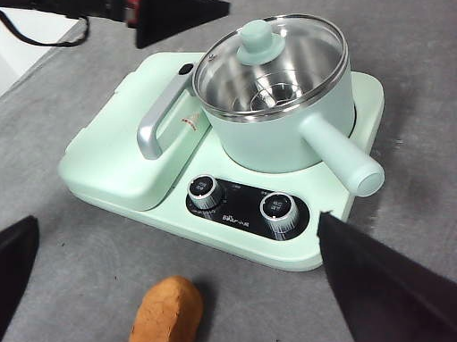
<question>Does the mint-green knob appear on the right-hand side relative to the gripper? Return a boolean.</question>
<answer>true</answer>
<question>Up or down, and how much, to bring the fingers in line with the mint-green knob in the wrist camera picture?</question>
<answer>About 8mm up.</answer>
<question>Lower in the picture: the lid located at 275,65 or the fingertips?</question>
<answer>In the picture, the fingertips appear lower than the lid located at 275,65.</answer>
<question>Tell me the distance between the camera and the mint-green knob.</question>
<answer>Close to 383mm.</answer>
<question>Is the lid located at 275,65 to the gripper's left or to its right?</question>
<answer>Hmm, right.</answer>
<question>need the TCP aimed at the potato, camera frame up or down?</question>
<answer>Looks like down.</answer>
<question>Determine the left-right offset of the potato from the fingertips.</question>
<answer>For the potato: 8mm left.</answer>
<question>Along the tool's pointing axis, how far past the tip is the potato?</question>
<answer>184mm ahead.</answer>
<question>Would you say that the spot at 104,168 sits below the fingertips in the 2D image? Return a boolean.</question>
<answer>False.</answer>
